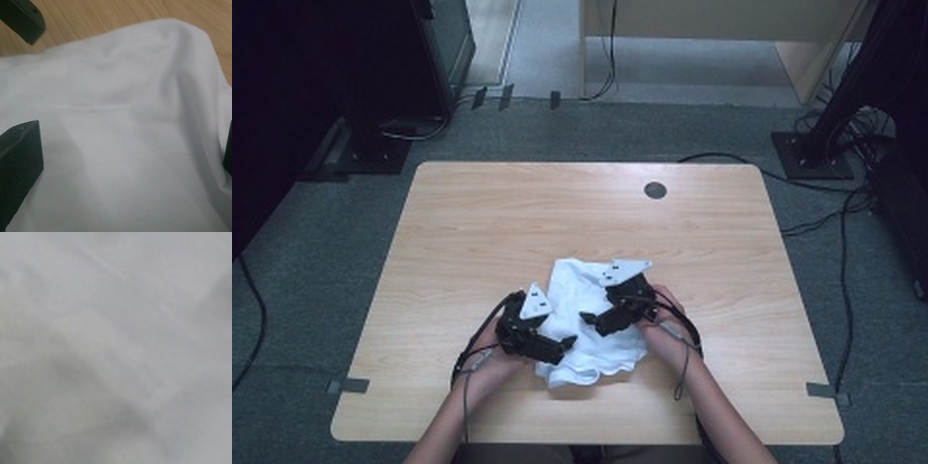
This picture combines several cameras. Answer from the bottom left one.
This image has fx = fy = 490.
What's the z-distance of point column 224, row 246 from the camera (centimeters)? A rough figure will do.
About 14 centimeters from the camera.
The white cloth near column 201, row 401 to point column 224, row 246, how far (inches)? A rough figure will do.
Approximately 2 inches.
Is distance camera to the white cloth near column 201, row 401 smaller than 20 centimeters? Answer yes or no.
Yes.
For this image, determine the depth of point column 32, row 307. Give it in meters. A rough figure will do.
I'd estimate 0.12 meters.
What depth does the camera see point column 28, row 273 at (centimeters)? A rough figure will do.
13 centimeters.
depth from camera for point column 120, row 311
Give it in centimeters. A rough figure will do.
Its depth is about 12 centimeters.
